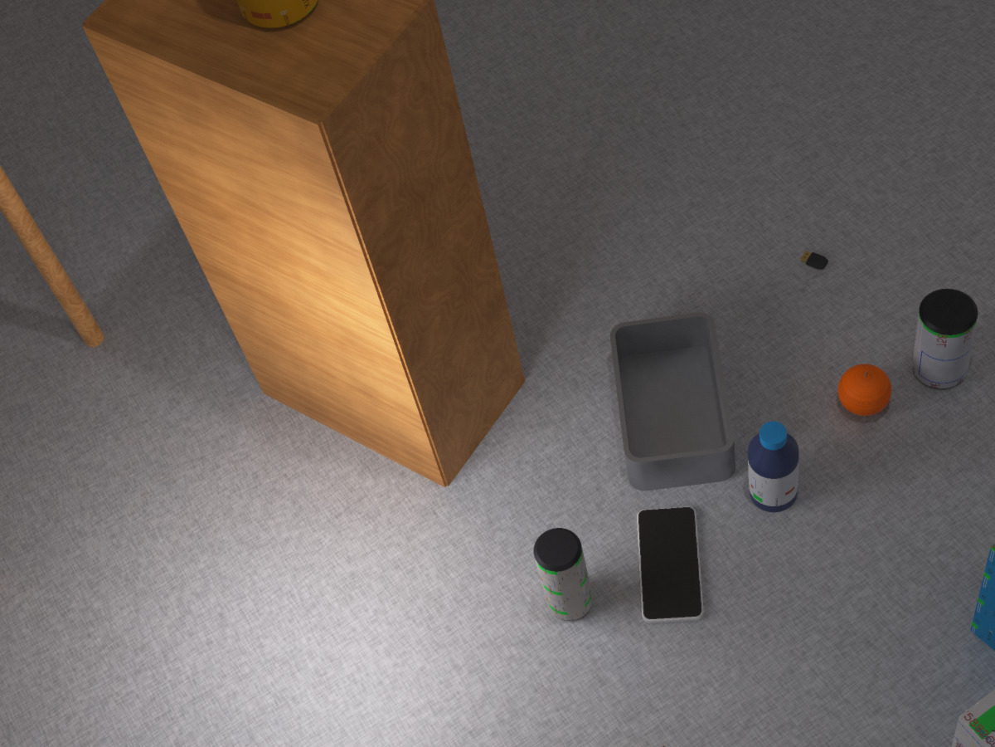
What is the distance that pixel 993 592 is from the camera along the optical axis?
5.316 ft

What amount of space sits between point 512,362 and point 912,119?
0.67 metres

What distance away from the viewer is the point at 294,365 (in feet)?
6.23

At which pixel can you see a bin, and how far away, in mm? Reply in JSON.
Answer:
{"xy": [672, 402], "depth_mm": 1943}

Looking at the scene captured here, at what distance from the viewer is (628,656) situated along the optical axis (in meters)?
1.77

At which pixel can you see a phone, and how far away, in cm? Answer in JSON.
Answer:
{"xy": [669, 565], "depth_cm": 181.4}

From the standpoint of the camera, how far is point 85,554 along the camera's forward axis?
76.75 inches

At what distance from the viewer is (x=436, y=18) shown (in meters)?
1.48

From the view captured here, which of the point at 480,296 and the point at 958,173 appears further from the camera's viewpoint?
the point at 958,173

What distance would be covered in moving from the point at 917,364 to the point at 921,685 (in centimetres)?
39.9

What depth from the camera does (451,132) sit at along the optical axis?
1590 mm

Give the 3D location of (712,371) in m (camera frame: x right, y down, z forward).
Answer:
(0.269, -0.003, 1.960)

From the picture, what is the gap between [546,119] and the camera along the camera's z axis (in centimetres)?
224.1

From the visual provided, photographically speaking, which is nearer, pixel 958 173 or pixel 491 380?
pixel 491 380

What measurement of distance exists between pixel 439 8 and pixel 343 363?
81.7cm

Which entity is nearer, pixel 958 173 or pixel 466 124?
pixel 958 173

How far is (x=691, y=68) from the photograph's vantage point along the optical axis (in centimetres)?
225.5

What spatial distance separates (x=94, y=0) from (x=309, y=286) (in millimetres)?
1084

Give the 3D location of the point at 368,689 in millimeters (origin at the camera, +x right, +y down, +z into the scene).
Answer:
(-147, 360, 1793)
